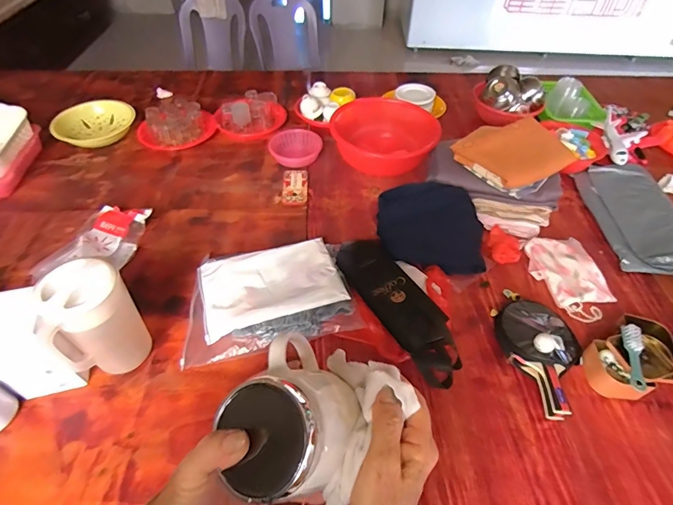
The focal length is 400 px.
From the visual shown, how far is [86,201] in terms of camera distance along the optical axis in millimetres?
1212

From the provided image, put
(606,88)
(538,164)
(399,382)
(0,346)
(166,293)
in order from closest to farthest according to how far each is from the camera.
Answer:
(399,382), (0,346), (166,293), (538,164), (606,88)

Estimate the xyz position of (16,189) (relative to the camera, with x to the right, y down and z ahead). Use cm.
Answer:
(-95.1, -18.9, 121.7)

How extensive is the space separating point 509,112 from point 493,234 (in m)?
0.593

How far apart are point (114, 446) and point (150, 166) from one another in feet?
3.007

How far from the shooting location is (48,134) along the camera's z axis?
1.356m

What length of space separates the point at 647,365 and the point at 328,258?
27.59 inches

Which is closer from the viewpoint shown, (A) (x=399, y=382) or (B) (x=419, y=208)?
(A) (x=399, y=382)

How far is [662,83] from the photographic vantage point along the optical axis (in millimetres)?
1712

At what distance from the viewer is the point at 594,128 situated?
4.589 ft

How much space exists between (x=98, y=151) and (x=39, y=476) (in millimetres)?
1021

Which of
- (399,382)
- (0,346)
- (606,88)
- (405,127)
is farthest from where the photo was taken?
(606,88)

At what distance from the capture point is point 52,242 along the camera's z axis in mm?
1055

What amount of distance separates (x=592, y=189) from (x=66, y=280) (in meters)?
1.388

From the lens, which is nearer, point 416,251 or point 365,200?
point 416,251

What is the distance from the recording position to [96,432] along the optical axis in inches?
29.54

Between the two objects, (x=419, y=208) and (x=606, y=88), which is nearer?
(x=419, y=208)

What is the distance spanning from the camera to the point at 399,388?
1.041 feet

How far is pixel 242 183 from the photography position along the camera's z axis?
49.27 inches

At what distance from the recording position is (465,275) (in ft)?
3.292

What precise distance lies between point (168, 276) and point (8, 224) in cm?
51.8

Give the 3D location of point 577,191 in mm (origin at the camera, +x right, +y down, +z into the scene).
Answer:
(756, -192, 1244)

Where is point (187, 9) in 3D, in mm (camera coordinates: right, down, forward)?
(-777, -1272, 2109)
